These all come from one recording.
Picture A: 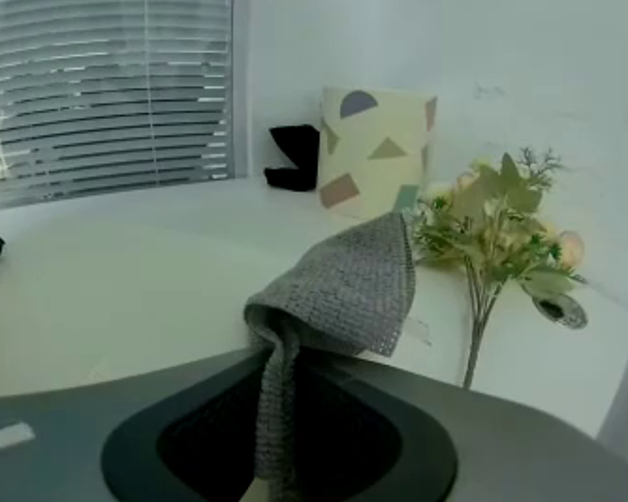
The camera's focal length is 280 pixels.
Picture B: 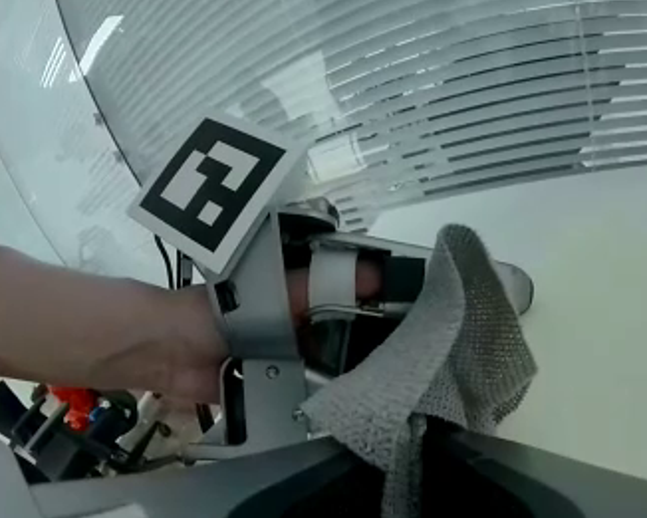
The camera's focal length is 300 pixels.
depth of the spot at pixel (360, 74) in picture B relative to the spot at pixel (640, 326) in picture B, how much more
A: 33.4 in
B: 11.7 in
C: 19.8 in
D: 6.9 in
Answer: B
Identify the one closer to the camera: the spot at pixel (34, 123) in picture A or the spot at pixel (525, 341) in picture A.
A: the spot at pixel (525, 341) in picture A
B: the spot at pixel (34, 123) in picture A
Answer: A
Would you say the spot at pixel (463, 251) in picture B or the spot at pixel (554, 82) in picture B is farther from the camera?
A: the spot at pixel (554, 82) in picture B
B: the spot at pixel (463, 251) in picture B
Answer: A
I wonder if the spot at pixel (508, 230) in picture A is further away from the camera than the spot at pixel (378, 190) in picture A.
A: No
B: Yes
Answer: A
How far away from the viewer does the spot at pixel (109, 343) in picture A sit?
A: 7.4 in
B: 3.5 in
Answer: A
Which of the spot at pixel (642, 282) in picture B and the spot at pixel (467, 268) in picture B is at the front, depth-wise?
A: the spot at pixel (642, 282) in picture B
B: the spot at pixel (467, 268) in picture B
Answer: B
